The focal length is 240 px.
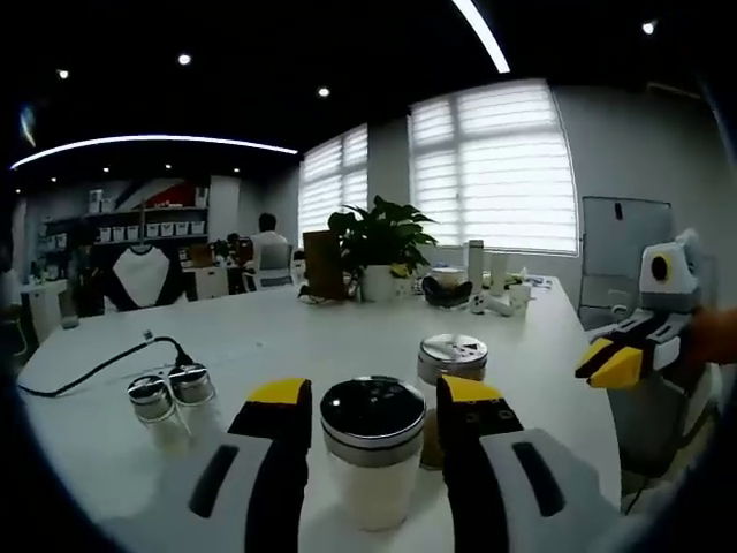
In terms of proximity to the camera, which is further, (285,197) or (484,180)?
(285,197)

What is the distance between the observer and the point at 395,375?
13.62 inches

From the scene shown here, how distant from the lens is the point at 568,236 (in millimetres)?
1573

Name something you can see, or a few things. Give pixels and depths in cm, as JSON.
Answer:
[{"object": "white table", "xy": [288, 346], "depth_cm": 44.5}]

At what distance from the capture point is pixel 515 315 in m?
0.602

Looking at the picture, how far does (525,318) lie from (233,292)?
9.275 feet

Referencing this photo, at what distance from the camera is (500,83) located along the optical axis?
1681mm

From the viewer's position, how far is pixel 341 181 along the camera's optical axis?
3381 mm

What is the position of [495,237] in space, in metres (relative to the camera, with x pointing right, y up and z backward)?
(1.101, 0.327, -2.034)

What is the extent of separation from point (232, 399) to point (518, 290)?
70.3 cm

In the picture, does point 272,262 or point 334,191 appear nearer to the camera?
point 272,262

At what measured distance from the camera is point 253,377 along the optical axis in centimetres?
31.5

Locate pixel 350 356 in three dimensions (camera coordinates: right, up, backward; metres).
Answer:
(-0.046, -0.148, -0.412)

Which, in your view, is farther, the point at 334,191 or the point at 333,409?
the point at 334,191

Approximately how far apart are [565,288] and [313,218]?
3.647 meters

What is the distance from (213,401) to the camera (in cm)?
16.5

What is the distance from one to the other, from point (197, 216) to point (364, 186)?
3353 millimetres

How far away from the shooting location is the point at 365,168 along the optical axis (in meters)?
3.042
